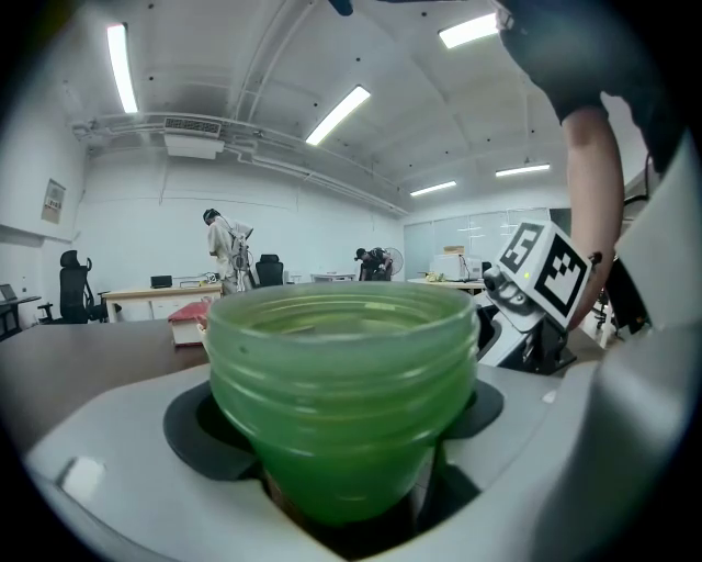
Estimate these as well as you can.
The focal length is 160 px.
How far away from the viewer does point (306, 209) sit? 350 centimetres
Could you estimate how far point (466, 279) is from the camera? 135 centimetres
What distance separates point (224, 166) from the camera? 232 centimetres
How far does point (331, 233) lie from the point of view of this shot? 396 centimetres
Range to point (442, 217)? 461 centimetres
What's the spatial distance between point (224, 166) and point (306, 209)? 191 centimetres
